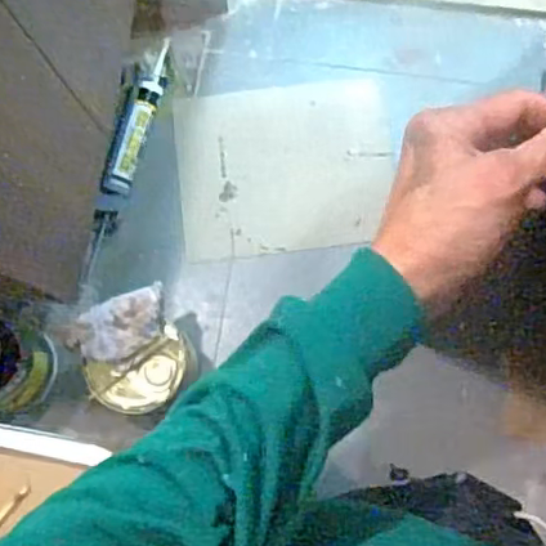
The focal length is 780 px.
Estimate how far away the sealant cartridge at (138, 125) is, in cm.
146.1
